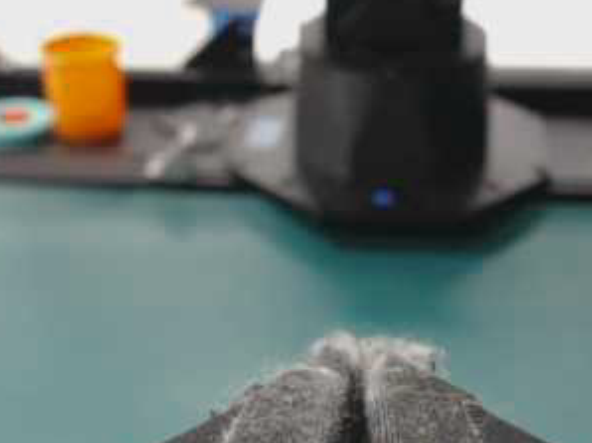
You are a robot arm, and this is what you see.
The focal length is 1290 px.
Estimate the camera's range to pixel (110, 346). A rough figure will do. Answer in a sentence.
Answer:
Pixel (110, 346) sits 69 cm from the camera.
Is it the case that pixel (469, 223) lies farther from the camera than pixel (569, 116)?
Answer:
no
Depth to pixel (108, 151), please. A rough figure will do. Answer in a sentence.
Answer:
The image puts pixel (108, 151) at a depth of 91 cm.
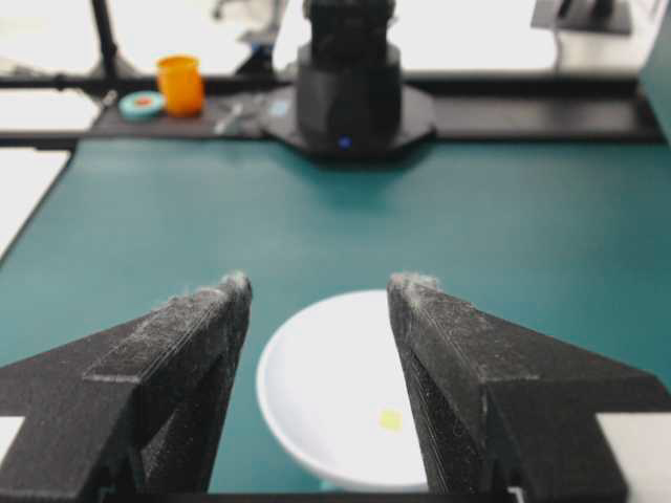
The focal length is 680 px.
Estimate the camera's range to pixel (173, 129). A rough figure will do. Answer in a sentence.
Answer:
Pixel (173, 129) sits 84 cm from the camera.
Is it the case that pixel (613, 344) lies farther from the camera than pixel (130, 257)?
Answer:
no
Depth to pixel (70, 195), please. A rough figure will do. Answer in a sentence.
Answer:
The image puts pixel (70, 195) at a depth of 72 cm.
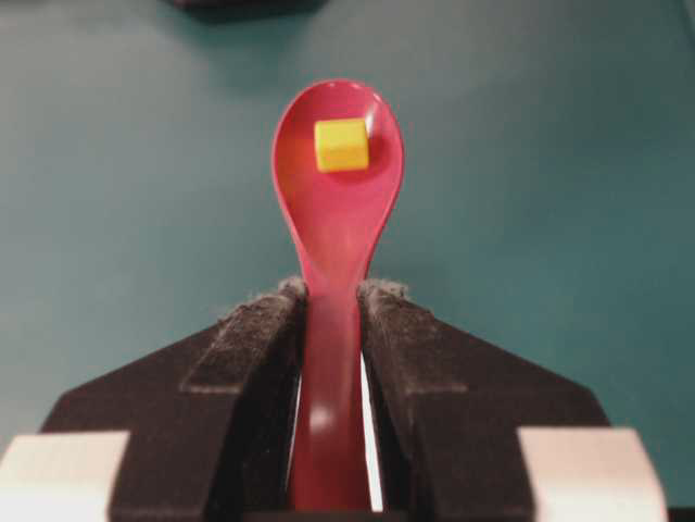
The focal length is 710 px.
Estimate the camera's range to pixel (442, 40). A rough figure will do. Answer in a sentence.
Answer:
Pixel (442, 40) sits 57 cm from the camera.
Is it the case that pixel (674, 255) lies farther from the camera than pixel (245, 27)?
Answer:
no
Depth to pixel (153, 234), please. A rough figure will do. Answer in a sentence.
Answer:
The image puts pixel (153, 234) at a depth of 50 cm.
